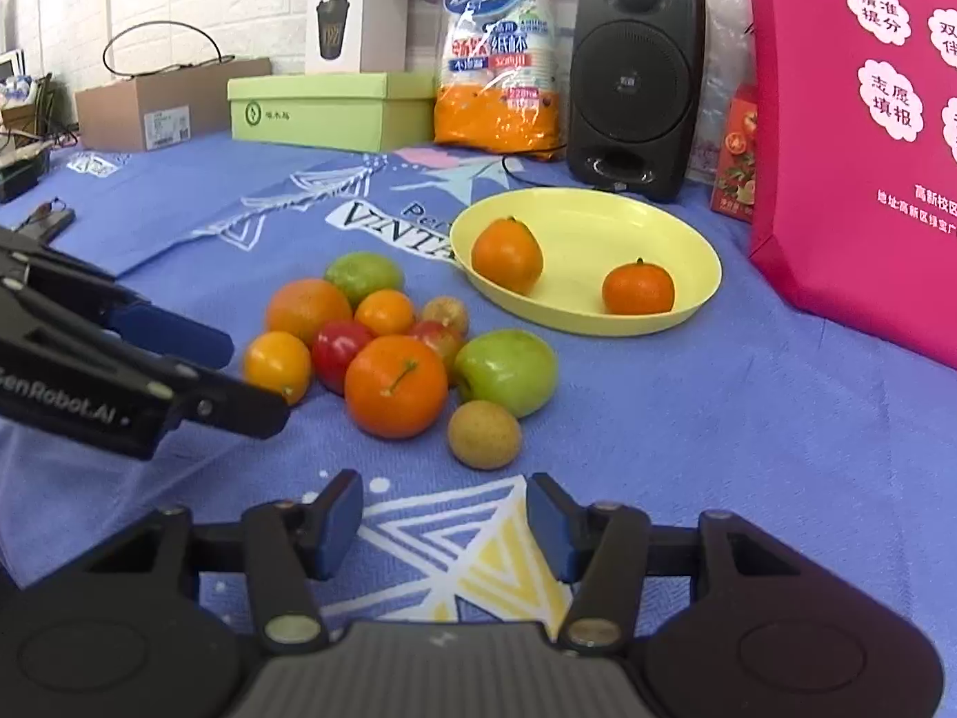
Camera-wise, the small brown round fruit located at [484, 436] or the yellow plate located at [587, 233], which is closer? The small brown round fruit is in front.
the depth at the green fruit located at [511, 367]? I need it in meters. Roughly 0.202 m.
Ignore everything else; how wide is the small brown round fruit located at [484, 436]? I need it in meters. Maybe 0.027 m.
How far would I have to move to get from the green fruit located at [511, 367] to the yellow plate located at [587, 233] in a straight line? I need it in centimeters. Close to 21.5 cm.
